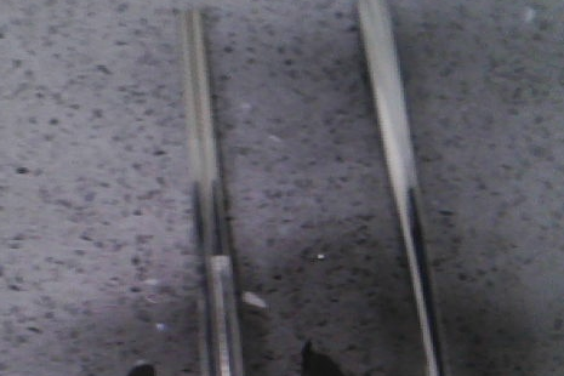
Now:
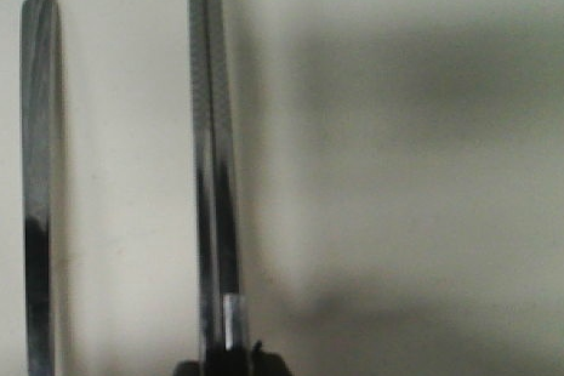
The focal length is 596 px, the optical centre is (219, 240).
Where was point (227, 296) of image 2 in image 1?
moved
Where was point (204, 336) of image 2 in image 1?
moved
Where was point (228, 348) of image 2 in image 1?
moved
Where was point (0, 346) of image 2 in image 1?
out of view
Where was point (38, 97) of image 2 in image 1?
out of view
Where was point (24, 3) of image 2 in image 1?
out of view
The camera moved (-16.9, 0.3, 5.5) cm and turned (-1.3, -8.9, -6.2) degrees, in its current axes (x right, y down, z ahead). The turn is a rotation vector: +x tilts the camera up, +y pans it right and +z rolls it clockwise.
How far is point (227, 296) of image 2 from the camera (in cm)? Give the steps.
In image 1: it moved, so can't triangulate
Depth by eye ≈ 11.9 cm
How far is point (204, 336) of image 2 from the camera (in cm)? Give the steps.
In image 1: it moved, so can't triangulate
Depth by eye ≈ 12.2 cm
